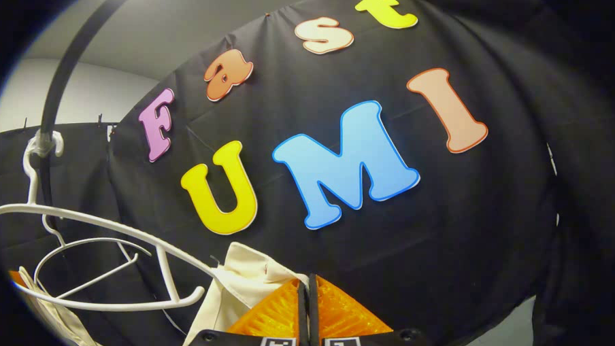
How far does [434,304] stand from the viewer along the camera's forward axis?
0.49m

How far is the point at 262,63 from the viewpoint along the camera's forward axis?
0.70 meters

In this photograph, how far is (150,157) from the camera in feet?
2.68

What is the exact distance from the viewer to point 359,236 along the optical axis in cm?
56.9

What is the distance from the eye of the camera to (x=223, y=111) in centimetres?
72.6

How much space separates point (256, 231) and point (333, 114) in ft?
1.55

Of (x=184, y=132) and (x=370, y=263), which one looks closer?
(x=370, y=263)

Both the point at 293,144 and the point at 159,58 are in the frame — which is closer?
the point at 293,144

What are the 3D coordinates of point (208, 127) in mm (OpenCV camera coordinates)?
(-368, -197, 738)

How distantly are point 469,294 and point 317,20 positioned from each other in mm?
1275

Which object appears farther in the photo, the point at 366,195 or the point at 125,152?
the point at 125,152

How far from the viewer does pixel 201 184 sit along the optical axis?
2.392ft

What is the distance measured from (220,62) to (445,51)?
2.853 ft

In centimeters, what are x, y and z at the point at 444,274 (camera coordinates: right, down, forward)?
(41.8, 34.2, 49.5)

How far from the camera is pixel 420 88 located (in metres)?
0.54

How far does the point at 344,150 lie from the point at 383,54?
1.322 ft

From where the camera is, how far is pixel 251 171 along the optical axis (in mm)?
676
